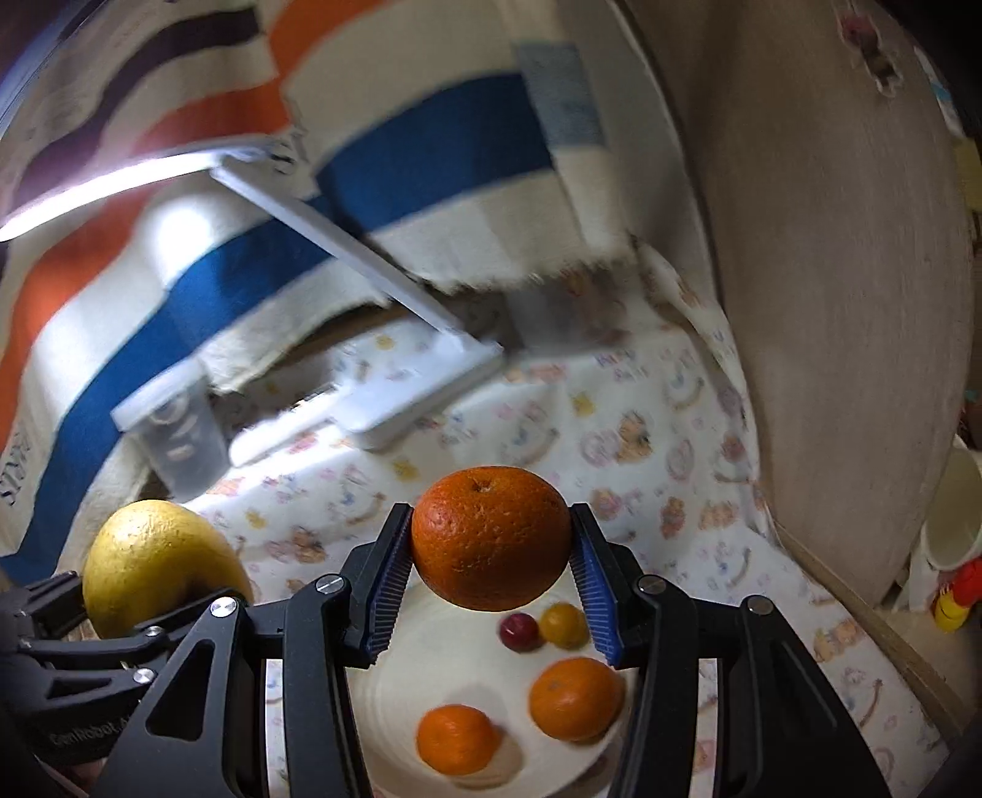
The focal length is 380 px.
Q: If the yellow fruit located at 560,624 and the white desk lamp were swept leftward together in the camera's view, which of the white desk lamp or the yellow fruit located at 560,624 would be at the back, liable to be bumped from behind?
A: the yellow fruit
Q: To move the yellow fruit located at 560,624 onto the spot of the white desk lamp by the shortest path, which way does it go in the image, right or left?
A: left
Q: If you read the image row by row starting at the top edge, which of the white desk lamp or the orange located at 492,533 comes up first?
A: the white desk lamp
